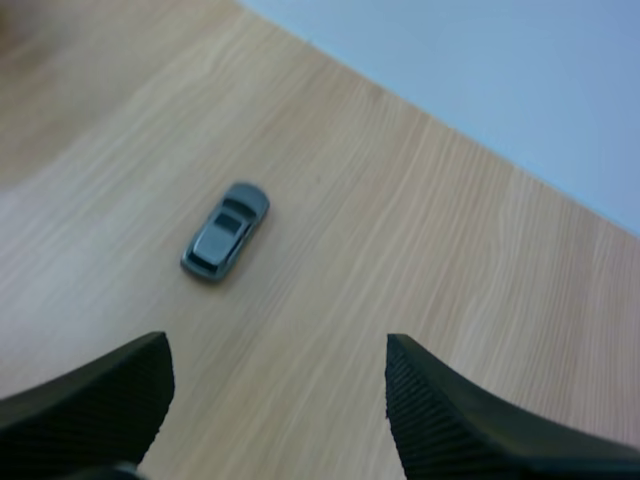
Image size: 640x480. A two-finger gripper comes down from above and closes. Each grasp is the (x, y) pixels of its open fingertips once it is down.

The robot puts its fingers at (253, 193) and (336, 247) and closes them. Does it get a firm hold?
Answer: No

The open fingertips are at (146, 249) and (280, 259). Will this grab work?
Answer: Yes

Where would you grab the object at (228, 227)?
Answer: [[193, 216], [263, 253]]

